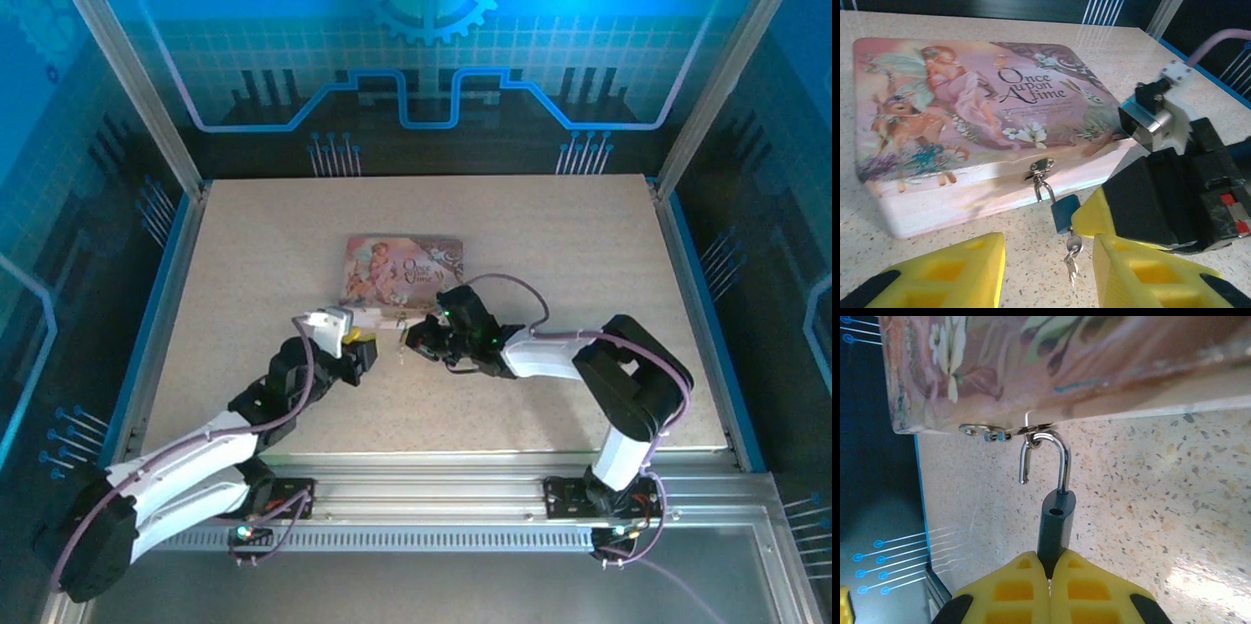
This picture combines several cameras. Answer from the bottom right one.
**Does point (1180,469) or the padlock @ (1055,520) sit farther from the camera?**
point (1180,469)

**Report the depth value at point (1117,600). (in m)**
approx. 0.060m

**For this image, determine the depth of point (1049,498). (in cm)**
approx. 8.9cm

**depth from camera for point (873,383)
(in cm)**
approx. 53.1cm

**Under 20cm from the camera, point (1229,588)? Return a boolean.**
true

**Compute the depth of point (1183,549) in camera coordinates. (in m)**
approx. 0.111m

